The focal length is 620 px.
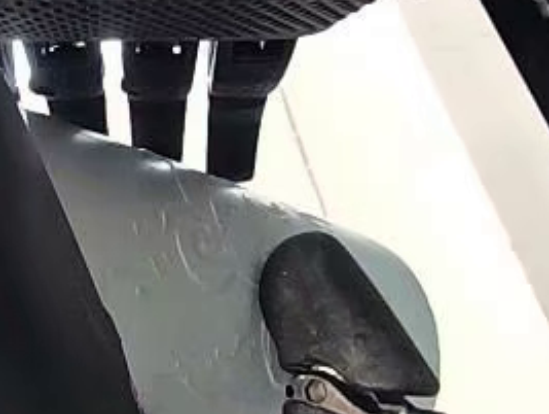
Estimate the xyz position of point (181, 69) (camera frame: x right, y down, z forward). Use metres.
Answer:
(-0.020, -0.030, 0.135)

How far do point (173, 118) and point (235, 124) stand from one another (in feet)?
0.06

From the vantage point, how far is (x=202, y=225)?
120 mm

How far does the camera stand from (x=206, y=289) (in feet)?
0.38

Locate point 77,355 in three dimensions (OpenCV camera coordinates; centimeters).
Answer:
(-2.3, 1.7, 7.1)

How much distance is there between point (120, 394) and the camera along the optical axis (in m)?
0.08

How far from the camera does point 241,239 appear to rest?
4.82 inches

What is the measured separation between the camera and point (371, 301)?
12.2cm

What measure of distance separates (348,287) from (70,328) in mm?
62

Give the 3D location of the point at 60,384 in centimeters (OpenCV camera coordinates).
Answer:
(-2.4, 2.0, 6.8)

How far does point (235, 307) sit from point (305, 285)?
0.043 ft

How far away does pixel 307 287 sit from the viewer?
11.9cm

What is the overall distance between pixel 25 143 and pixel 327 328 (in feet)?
0.22

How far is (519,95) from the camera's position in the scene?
347 mm

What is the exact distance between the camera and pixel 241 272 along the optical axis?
12.0 centimetres

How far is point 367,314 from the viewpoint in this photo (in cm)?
11.9
